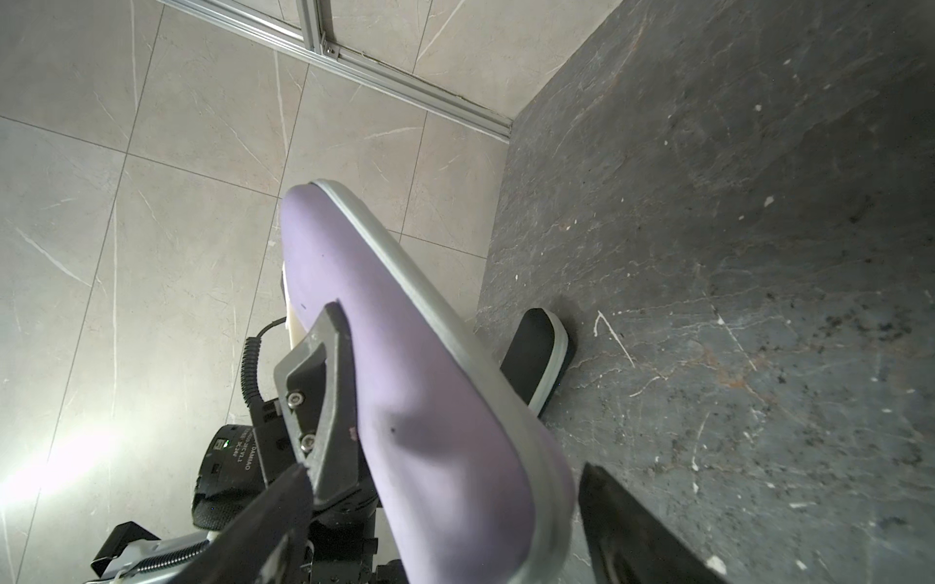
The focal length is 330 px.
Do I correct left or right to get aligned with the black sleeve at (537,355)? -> right
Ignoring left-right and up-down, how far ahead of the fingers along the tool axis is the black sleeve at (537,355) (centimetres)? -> I'd say 23.9 cm.
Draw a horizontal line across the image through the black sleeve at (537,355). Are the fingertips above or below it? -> The fingertips appear below the black sleeve at (537,355) in the image.
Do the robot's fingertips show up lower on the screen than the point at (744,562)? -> No.
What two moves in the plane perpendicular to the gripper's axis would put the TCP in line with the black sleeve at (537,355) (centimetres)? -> You'd move 9.5 cm to the right and 13.5 cm down.
